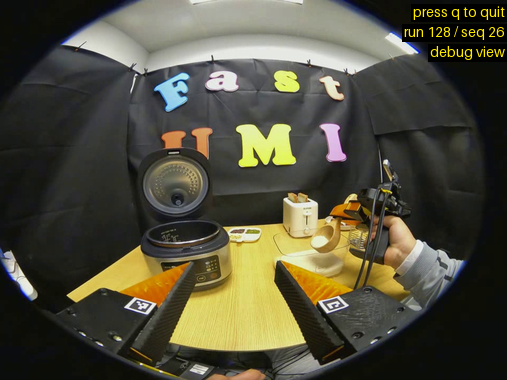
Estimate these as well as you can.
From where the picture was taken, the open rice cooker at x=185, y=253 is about 29.4 centimeters away.
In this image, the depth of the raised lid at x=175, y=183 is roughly 46.6 centimeters.
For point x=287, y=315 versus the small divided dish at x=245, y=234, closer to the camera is point x=287, y=315.
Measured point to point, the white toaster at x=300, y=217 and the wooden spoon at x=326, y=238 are 28.5 centimeters apart.
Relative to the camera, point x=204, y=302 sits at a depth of 28.4 centimeters.
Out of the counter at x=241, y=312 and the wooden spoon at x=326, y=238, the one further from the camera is the wooden spoon.
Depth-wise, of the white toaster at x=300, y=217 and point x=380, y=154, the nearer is the white toaster at x=300, y=217.
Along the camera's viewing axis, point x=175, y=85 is 89.0 centimeters out.
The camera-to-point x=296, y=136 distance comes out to 101.2 centimeters.
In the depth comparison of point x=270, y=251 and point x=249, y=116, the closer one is point x=270, y=251.
